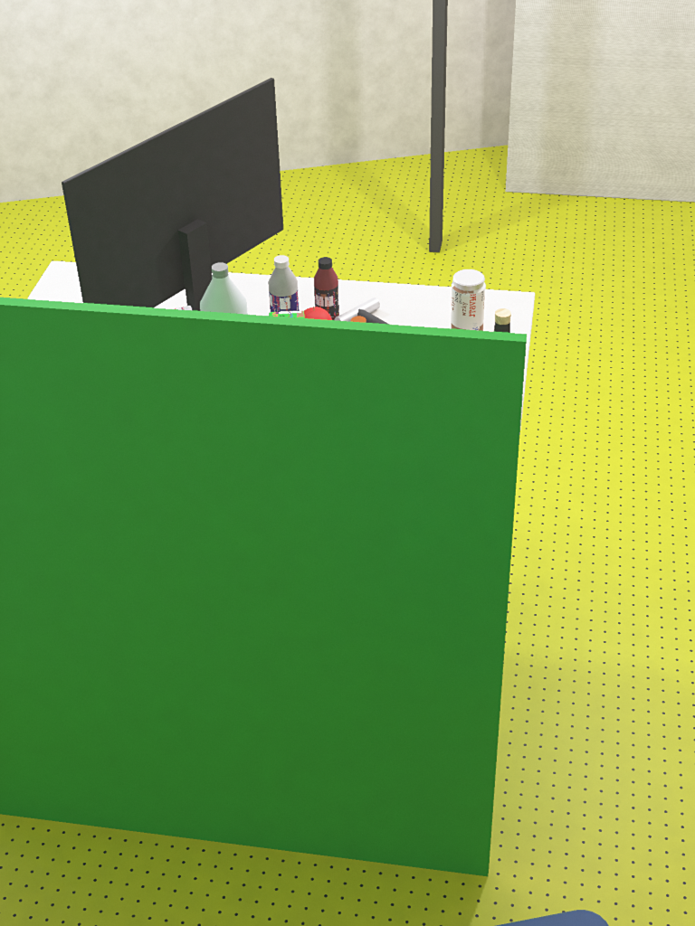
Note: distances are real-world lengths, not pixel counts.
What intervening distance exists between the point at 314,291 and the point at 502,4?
2.443 meters

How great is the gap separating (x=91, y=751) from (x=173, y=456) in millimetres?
812

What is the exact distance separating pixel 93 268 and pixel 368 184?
2609mm

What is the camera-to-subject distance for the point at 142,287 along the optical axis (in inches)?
102.56

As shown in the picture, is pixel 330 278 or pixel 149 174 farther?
pixel 330 278

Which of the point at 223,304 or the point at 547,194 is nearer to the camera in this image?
the point at 223,304

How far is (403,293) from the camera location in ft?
9.650

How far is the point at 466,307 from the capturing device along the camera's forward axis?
2.727m

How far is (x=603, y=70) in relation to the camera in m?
4.519

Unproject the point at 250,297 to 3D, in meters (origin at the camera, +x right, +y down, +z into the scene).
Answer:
(-0.214, -0.364, 2.943)

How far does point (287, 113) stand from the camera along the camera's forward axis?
490.4cm

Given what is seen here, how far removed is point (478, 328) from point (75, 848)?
53.24 inches

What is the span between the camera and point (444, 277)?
4.420 m

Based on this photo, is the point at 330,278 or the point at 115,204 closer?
the point at 115,204

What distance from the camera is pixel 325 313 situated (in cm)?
277.2

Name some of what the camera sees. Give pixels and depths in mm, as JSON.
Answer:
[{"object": "monitor", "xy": [178, 204], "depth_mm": 2594}, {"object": "jar", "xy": [468, 300], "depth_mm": 2716}]

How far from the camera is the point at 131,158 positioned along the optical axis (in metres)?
2.447

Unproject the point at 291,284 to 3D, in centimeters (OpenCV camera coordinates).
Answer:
(-11.4, -36.7, 274.2)
